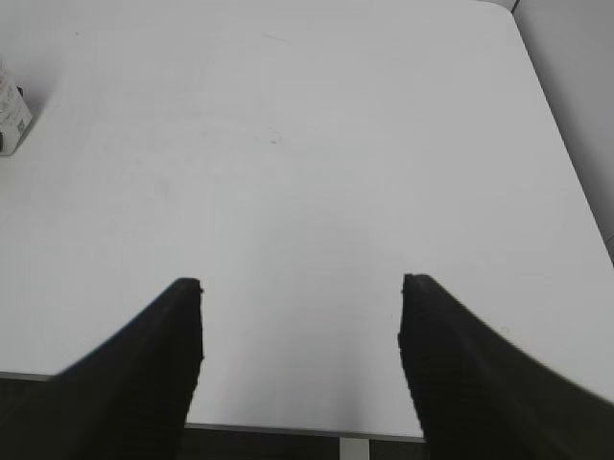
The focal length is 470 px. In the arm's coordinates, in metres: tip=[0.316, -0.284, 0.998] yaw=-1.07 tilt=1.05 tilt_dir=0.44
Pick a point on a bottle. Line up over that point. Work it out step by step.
Bottle: at (12, 114)
Where the gripper would land: (260, 457)
Error right in the image ≈ -0.228 m
Error up in the image ≈ 0.266 m
Image right, in the arm's axes = (cos(yaw), sin(yaw)) = (cos(-1.07), sin(-1.07)) = (0.480, -0.877)
Image up, in the arm's axes = (-sin(yaw), cos(yaw)) = (0.877, 0.480)
Move = error right · image right + error up · image up = -0.228 · (0.480, -0.877) + 0.266 · (0.877, 0.480) = (0.124, 0.328) m
Goal = tip + move = (0.316, -0.284) + (0.124, 0.328) = (0.440, 0.044) m
Distance to move = √(0.124² + 0.328²) = 0.351 m
Lined up before the move (within 0.02 m)? 0.351 ≥ 0.02, so no
